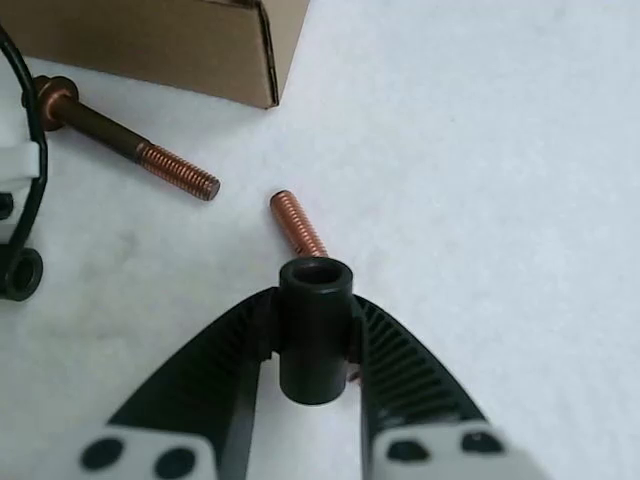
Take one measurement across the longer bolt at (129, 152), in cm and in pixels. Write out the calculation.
Actual size ~ 6.4 cm
Opposite edges: (39, 92), (196, 197)
Size in the image = sqrt((196 - 39)**2 + (197 - 92)**2) = 189 px
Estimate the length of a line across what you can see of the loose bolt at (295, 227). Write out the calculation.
Actual size ~ 1.0 cm
Opposite edges: (284, 235), (309, 220)
Size in the image = sqrt((309 - 284)**2 + (235 - 220)**2) = 29 px
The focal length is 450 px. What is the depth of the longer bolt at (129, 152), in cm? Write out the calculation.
Distance from the camera = focal length * actual size / size in the image = 450 * 6.4 / 189 = 15.2 cm
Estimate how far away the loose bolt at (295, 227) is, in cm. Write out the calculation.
Distance from the camera = focal length * actual size / size in the image = 450 * 1.0 / 29 = 15.5 cm
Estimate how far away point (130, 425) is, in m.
0.079
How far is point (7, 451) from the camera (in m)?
0.143
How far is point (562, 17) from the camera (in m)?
0.188
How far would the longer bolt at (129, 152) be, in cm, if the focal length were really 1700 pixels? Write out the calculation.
Distance from the camera = focal length * actual size / size in the image = 1700 * 6.4 / 189 = 57.6 cm
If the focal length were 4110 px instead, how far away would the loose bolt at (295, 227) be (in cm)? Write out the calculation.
Distance from the camera = focal length * actual size / size in the image = 4110 * 1.0 / 29 = 141.7 cm
